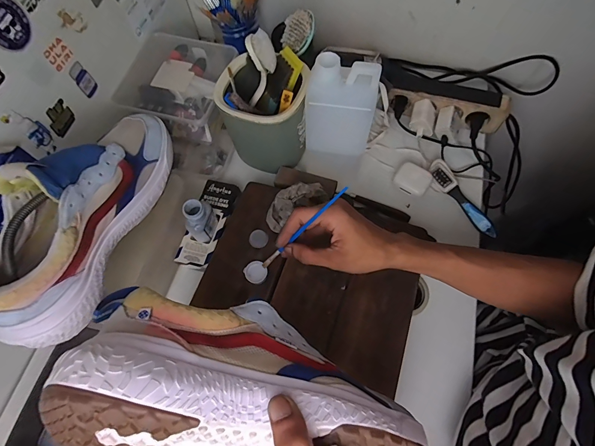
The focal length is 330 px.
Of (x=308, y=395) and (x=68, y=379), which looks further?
(x=308, y=395)

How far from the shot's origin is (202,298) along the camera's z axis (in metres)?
0.45

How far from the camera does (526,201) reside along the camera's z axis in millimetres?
1055

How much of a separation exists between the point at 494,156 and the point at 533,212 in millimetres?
397

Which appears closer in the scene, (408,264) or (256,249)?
(408,264)

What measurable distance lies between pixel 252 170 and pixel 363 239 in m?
0.27

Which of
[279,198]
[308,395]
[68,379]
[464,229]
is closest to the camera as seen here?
[68,379]

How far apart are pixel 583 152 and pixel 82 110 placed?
1.14m

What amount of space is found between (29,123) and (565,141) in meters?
1.15

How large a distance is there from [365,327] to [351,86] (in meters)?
0.30

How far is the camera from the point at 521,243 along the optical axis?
1135 mm

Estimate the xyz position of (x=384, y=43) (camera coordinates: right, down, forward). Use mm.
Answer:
(170, -352, 645)

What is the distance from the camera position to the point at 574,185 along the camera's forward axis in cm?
94.8

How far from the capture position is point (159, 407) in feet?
0.65

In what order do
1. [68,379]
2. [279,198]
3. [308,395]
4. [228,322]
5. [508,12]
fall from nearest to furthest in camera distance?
[68,379] < [308,395] < [228,322] < [279,198] < [508,12]

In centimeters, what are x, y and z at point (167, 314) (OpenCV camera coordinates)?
(-10.1, 7.1, 25.6)

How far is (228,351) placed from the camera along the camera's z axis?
0.25m

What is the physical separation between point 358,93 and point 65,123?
1.282ft

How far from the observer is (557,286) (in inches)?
14.46

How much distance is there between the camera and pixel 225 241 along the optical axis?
48.6cm

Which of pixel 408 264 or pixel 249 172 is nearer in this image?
pixel 408 264

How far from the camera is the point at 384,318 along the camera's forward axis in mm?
432

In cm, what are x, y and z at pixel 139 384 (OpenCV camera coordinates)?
(-9.5, 9.7, 19.8)
